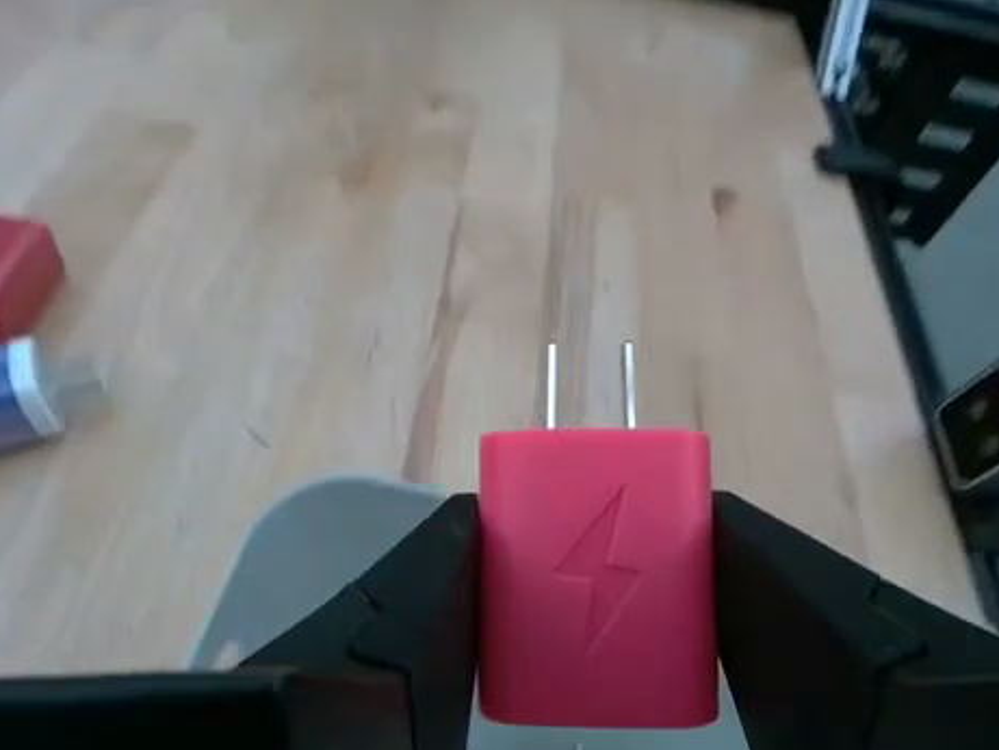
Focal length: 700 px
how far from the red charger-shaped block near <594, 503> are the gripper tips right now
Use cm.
About 1.7 cm.
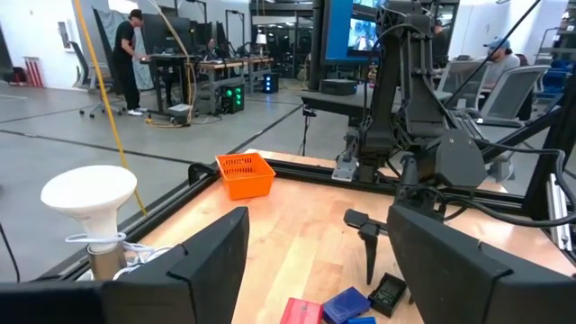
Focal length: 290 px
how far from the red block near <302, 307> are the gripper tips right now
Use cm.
About 29.7 cm.
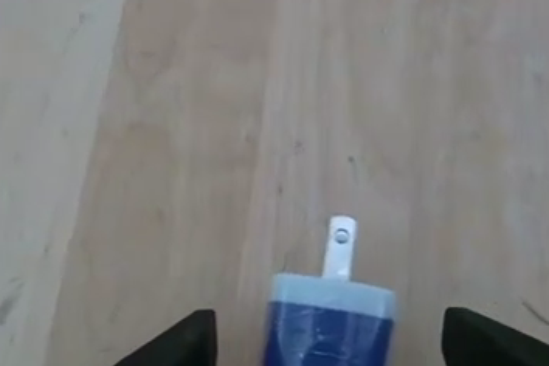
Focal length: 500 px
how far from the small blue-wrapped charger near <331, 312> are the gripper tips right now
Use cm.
About 0.7 cm.
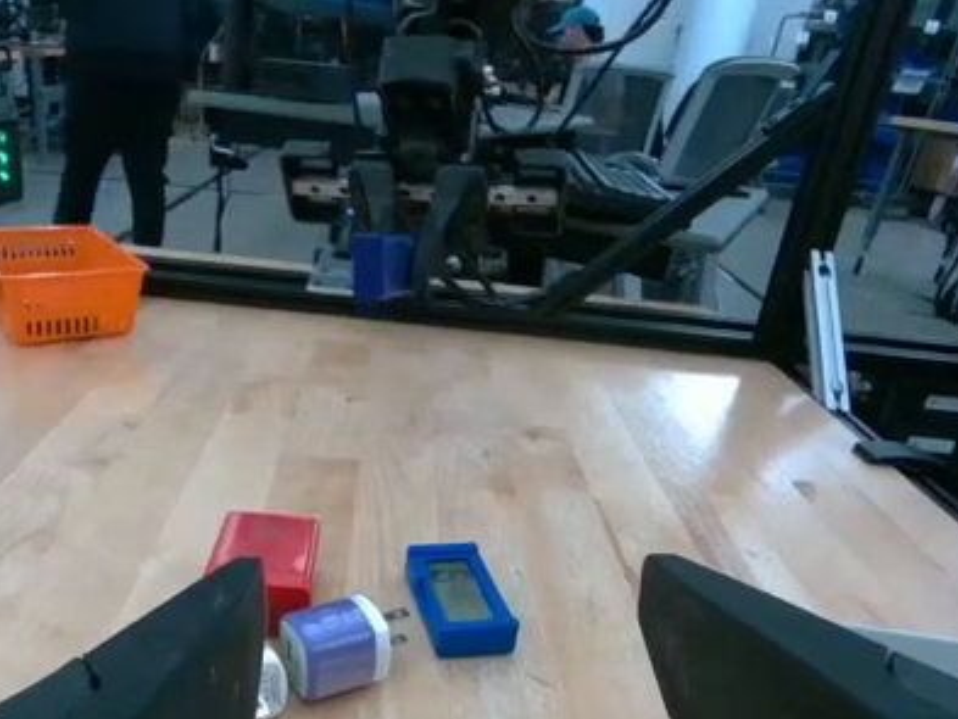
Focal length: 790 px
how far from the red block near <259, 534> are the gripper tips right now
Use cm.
About 25.6 cm.
